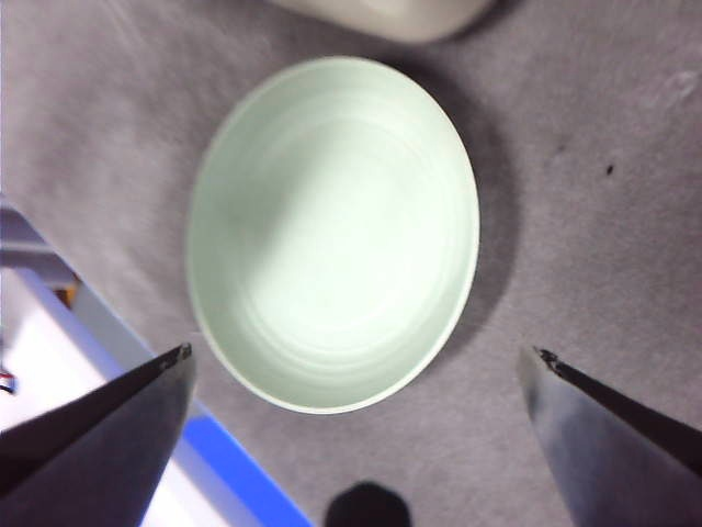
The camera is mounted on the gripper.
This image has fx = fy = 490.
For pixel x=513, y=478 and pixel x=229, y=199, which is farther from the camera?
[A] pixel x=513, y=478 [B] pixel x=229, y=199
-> [B]
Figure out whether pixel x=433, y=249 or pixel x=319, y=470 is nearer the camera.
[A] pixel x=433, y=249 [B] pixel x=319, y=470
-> [A]
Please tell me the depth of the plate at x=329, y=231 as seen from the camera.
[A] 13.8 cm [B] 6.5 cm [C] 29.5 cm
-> [C]
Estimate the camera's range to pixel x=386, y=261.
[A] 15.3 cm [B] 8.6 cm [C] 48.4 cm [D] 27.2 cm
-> [D]
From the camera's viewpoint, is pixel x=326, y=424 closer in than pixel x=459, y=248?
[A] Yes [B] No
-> [B]
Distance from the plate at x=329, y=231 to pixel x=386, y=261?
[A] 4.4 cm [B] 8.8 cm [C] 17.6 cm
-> [A]
